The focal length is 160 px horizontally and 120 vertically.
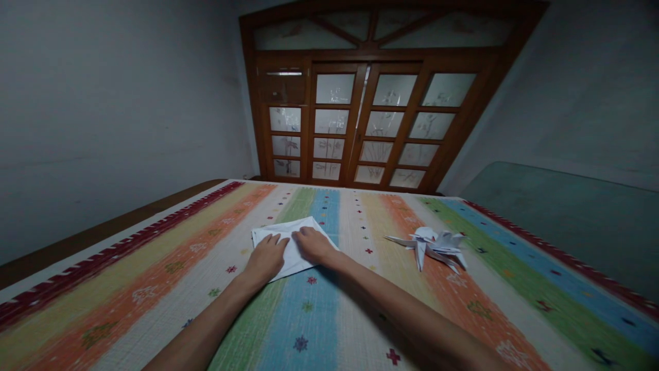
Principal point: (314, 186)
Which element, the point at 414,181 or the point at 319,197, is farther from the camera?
the point at 414,181

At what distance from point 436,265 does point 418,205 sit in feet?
1.32

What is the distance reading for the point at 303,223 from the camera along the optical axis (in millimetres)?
562

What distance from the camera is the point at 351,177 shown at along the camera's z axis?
2439 millimetres

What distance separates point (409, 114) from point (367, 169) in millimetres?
974

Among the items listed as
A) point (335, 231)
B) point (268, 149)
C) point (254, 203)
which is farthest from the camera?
point (268, 149)

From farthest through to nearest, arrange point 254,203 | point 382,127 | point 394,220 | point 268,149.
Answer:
1. point 268,149
2. point 382,127
3. point 254,203
4. point 394,220

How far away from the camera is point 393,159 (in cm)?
223.6

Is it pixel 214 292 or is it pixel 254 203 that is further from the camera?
pixel 254 203

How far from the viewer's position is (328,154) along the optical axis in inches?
91.92

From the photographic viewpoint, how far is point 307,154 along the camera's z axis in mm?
2341

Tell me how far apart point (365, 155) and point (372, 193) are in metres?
1.53

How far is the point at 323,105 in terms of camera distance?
6.340 feet

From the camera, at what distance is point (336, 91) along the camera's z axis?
1.79 metres

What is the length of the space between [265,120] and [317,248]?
227.3 cm

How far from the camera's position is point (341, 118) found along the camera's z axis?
1999 mm

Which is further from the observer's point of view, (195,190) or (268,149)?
(268,149)

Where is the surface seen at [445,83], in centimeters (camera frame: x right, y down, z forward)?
(129.9, -135.8, 159.1)

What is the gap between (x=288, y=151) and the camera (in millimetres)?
2345

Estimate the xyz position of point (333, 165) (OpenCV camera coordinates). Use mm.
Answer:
(277, -417, 2442)

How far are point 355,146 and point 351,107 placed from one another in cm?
60.2

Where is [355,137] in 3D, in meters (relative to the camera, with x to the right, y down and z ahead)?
(0.518, -0.854, 2.093)

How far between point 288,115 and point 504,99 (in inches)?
85.96
